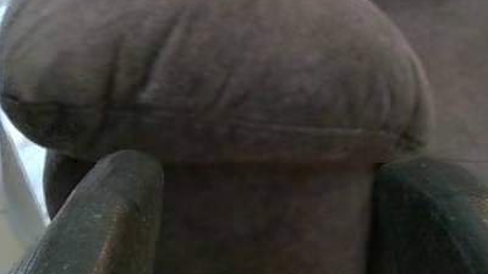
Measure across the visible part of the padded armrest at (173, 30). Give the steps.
Actual size ≈ 22.5 cm
Edges: (2, 28), (399, 33)
Size in the image = sqrt((399 - 2)^2 + (33 - 28)^2) = 397 px
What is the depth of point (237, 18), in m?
0.244
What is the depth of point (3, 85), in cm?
24.4
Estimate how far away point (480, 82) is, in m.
0.398
